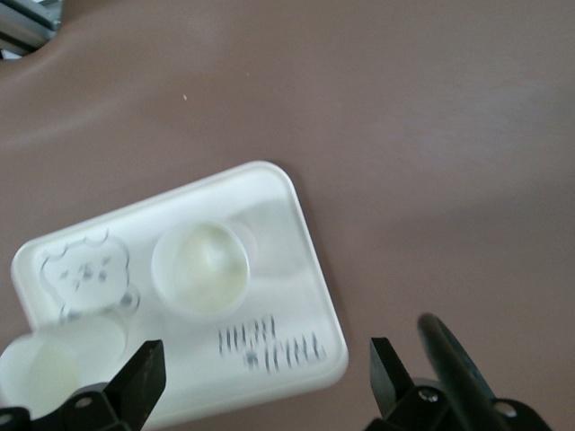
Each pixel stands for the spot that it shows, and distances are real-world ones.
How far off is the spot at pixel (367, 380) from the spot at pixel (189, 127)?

30.4 centimetres

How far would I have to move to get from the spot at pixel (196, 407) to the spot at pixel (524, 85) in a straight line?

44.0 centimetres

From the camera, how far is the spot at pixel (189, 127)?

33.7 centimetres

